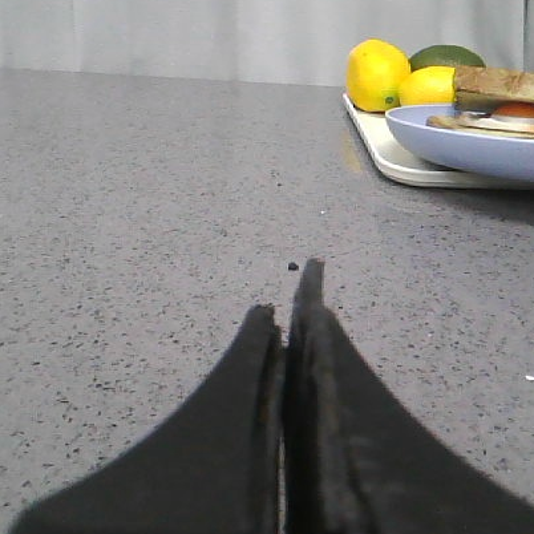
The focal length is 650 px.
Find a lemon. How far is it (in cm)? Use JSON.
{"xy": [377, 65], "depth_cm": 62.6}
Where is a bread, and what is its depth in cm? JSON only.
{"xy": [484, 88], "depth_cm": 46.2}
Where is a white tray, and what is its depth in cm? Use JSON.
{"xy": [397, 162], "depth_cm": 50.5}
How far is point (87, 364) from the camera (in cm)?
25.8
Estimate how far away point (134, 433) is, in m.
0.224
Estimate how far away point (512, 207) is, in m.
0.441
